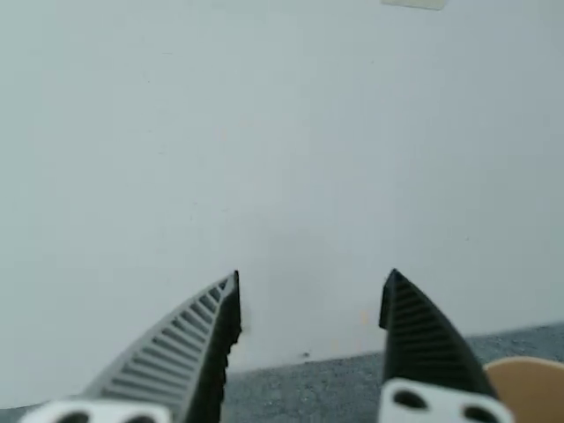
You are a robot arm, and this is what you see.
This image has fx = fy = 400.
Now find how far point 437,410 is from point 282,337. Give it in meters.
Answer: 0.322 m
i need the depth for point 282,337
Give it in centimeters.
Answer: 37.9 cm
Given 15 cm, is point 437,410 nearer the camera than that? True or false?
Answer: True
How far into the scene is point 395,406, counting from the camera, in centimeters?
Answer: 7.1 cm
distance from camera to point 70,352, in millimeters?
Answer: 343 mm
